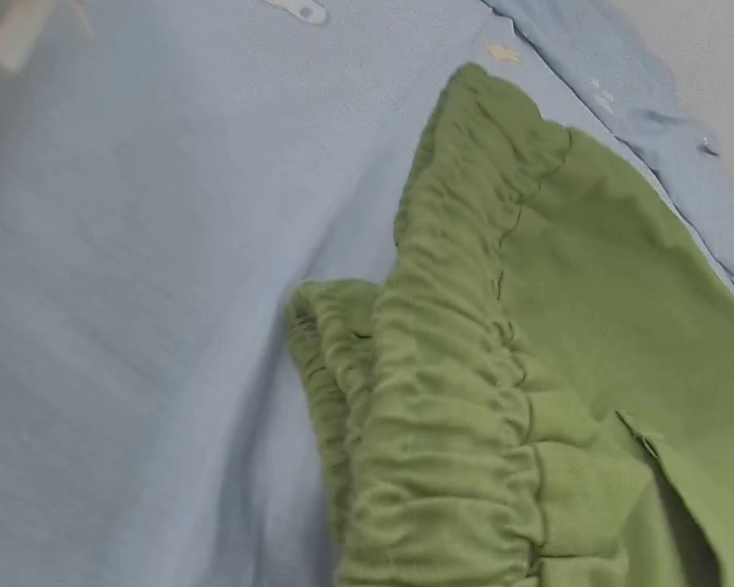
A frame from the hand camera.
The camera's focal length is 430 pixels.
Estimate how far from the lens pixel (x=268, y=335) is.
Around 9.6 centimetres.
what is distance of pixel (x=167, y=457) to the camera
Around 7.3 centimetres.
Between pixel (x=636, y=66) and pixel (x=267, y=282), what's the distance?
Around 61.8 centimetres.
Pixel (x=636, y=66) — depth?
Around 49.4 centimetres.
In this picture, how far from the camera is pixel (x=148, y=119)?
Around 11.3 centimetres.
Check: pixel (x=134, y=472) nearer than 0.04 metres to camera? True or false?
False.
